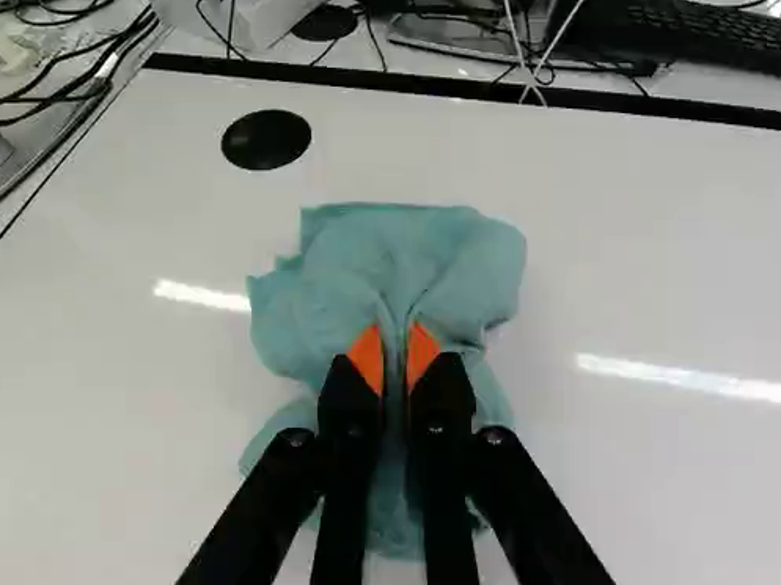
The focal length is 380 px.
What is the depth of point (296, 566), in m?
0.203
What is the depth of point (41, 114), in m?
0.450
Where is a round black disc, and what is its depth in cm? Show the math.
Position in the image: (267, 139)
Endpoints: (222, 140), (310, 140)
Apparent size = 310 - 222 = 88 px
Actual size ~ 8.8 cm
Depth = focal length * actual size / apparent size = 380 * 8.8 / 88 = 38.0 cm
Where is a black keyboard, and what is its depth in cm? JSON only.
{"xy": [616, 21], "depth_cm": 42.3}
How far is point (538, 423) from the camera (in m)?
0.241
